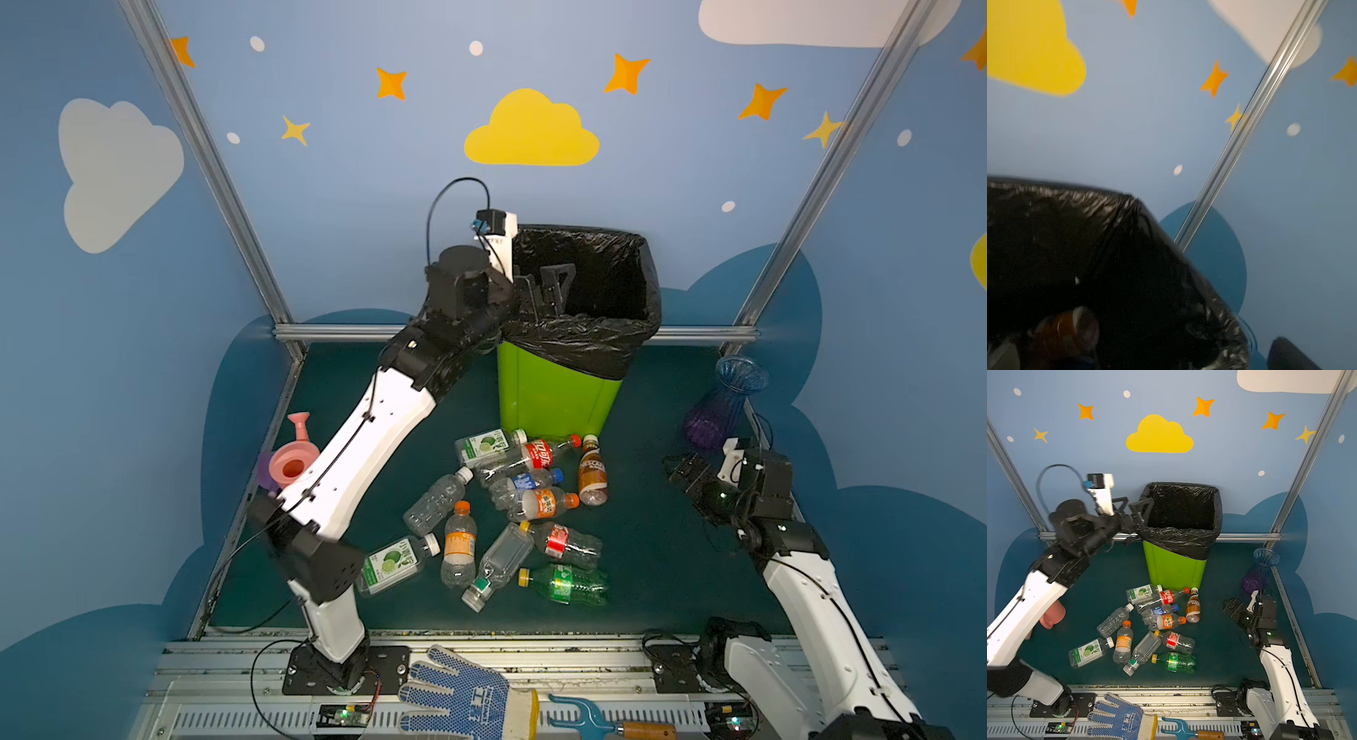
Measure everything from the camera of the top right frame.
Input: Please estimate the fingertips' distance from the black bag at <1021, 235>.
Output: 29.8 centimetres
